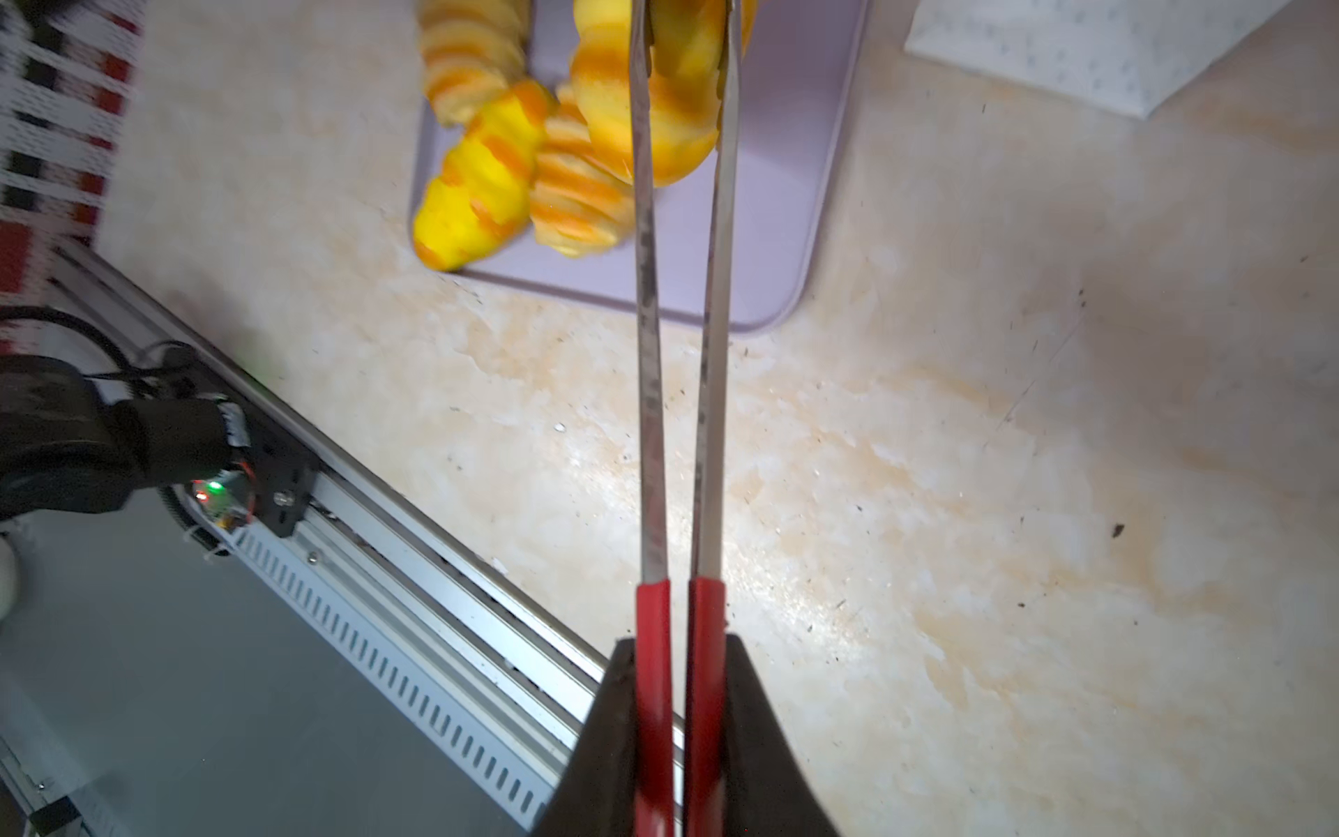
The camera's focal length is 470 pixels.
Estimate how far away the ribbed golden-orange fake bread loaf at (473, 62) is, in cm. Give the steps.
True size ≈ 5.7 cm
Edge pixels: (423, 62), (525, 62)
Size in pixels = 525 - 423 = 102 px
Depth = focal length × true size / size in pixels = 470 × 5.7 / 102 = 26.3 cm
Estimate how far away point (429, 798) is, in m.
0.344
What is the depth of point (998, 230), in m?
0.223
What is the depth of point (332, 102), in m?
0.351
